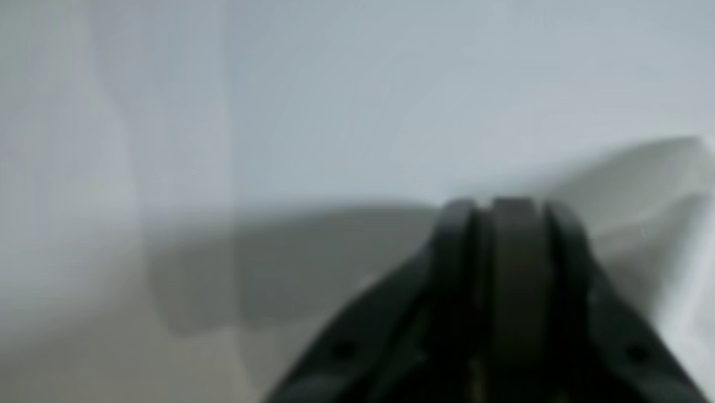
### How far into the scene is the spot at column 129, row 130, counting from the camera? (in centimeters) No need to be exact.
13 cm

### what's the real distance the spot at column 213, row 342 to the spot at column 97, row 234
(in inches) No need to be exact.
1 in

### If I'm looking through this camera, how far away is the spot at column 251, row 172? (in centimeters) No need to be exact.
13 cm

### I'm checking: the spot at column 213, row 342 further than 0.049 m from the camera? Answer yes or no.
Yes

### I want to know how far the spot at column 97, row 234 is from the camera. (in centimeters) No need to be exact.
13 cm

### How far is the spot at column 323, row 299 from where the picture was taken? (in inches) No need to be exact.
5 in

